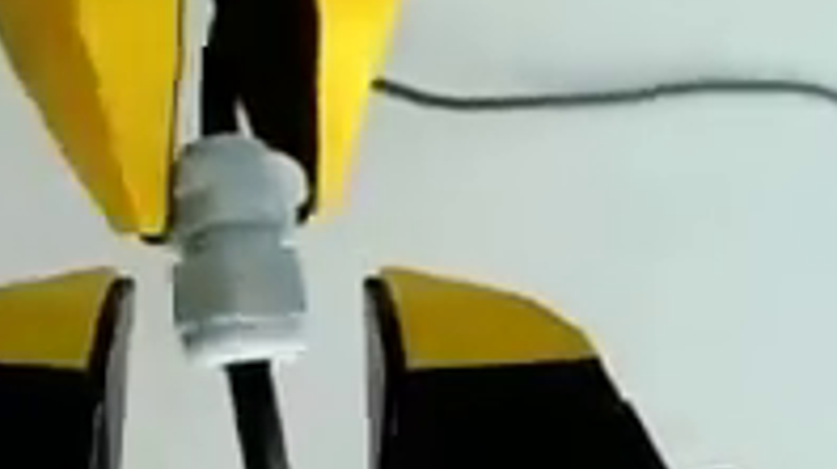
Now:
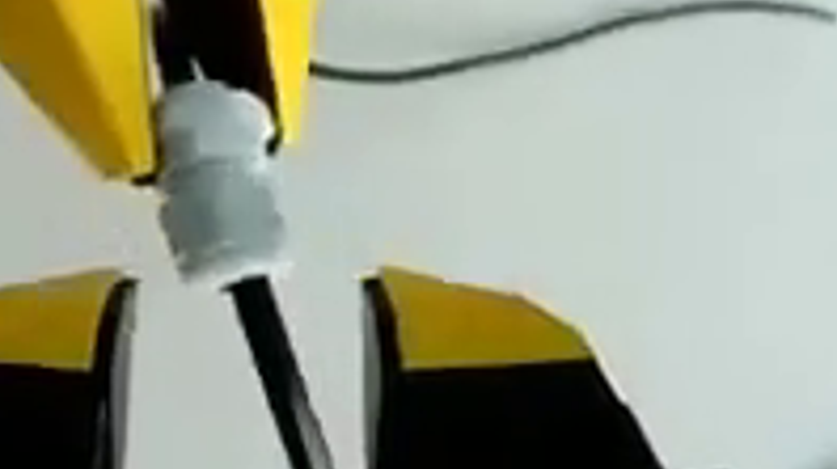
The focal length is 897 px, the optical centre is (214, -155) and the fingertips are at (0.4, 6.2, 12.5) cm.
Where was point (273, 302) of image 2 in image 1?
[271, 390]
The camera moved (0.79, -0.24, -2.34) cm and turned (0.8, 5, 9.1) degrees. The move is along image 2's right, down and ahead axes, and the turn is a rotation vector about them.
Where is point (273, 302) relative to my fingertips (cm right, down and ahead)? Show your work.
In image 1: (271, 390)
Lens distortion: too large to triangulate
Estimated depth: about 12.5 cm
Right of the camera: about 0.9 cm
Down from the camera: about 7.0 cm
Offset = (right, down, depth) - fingertips = (0.9, 7.0, 12.5) - (0.4, 6.2, 12.5) = (0.5, 0.8, 0.0) cm
Is that point where the fingertips would close? yes
